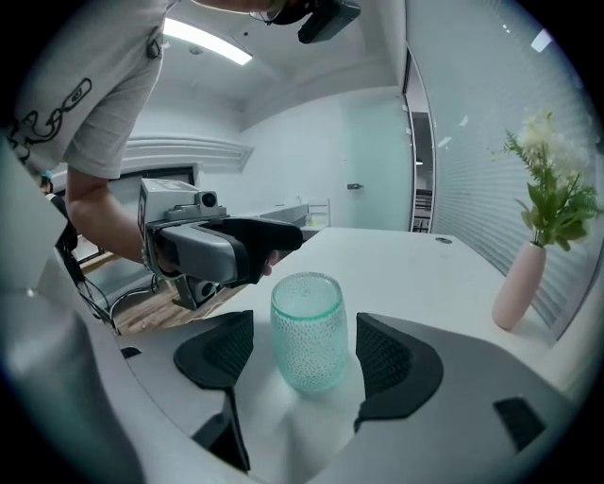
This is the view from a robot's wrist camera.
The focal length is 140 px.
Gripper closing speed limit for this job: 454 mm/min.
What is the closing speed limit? 454 mm/min
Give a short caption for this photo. Gripper reaching for a teal cup
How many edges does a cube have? Twelve edges
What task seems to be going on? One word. Grasping
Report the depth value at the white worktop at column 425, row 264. Approx. 0.30 meters
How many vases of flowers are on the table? One
